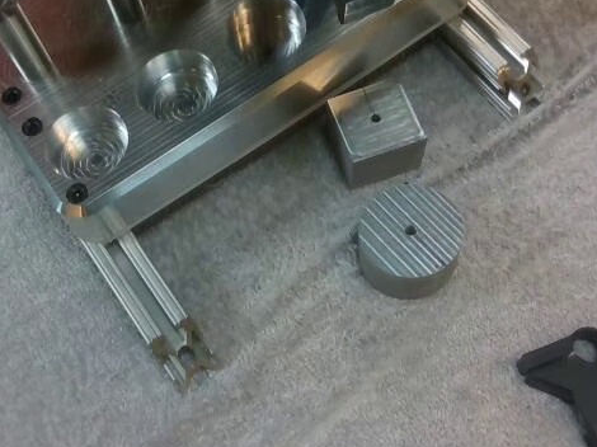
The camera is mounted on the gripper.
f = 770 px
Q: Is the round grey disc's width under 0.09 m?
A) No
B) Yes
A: B
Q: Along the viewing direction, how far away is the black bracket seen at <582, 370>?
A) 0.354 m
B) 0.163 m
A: A
